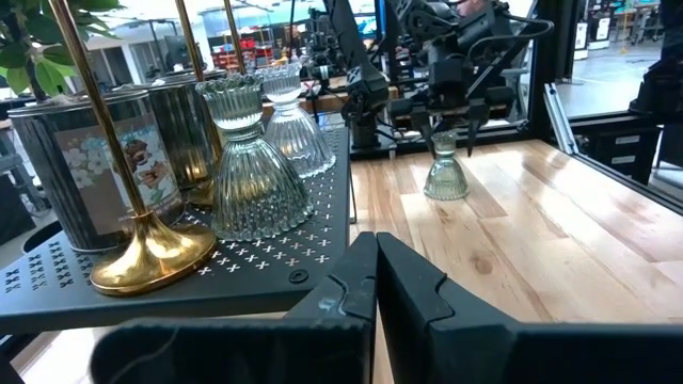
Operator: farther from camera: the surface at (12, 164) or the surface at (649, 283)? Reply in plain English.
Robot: That would be the surface at (12, 164).
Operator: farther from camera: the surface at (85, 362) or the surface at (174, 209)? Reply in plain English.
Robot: That would be the surface at (85, 362).
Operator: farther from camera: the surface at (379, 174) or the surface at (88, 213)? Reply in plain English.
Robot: That would be the surface at (379, 174).
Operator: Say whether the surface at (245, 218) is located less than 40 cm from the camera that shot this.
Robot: Yes
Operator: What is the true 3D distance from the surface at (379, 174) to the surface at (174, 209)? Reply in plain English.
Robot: Approximately 42.5 cm.
